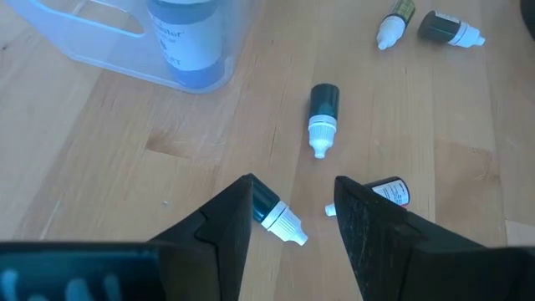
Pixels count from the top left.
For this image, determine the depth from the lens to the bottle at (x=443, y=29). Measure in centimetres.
21.1 centimetres or so.
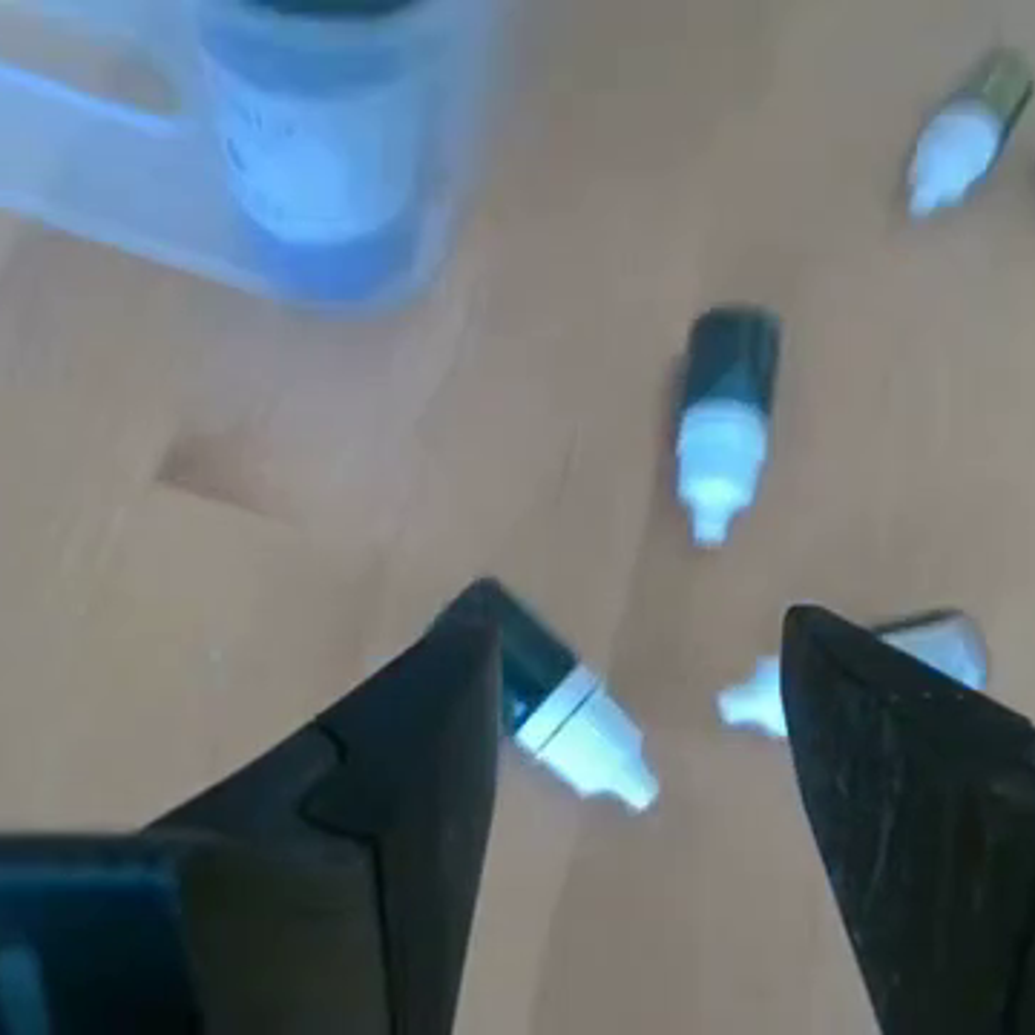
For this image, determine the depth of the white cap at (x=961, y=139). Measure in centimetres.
22.0 centimetres or so.
